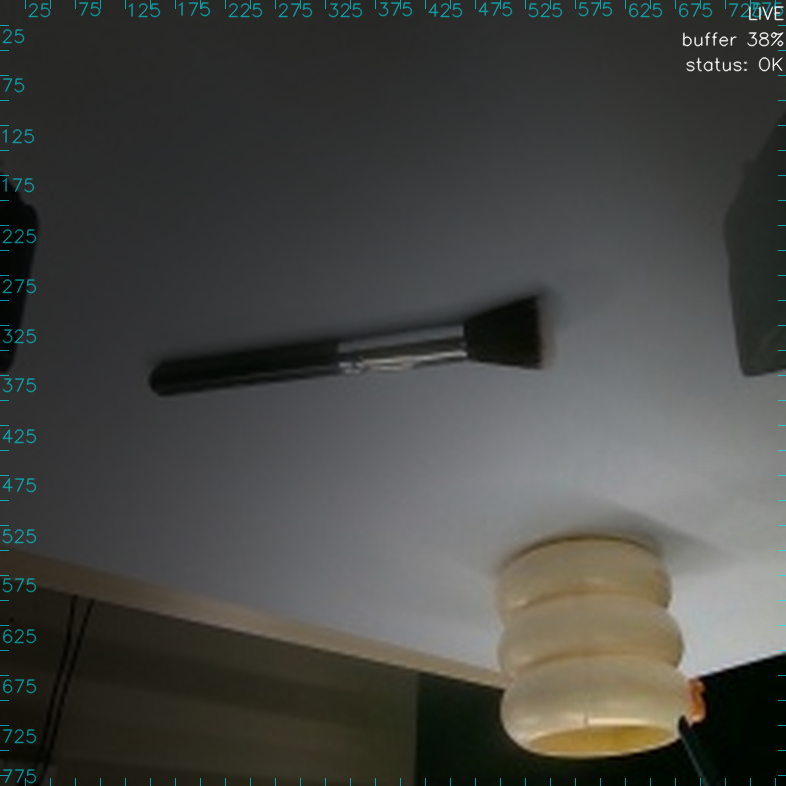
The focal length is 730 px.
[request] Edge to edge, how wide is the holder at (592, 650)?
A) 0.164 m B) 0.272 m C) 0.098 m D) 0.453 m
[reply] C
